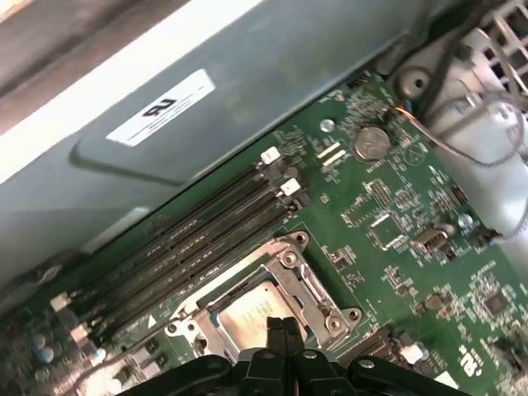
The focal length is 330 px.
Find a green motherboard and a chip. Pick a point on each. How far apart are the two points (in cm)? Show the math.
Green motherboard: pixel (345, 175), depth ≈ 19.6 cm
Chip: pixel (496, 304), depth ≈ 19.4 cm
Offset across the image ≈ 12.0 cm
Depth offset = 19.6 − 19.4 = 0.2 cm
Total distance = √(offset across the image² + depth offset²) = √(12.0² + 0.2²) = 12.0 cm
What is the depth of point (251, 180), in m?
0.192
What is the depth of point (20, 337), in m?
0.197
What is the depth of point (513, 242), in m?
0.209
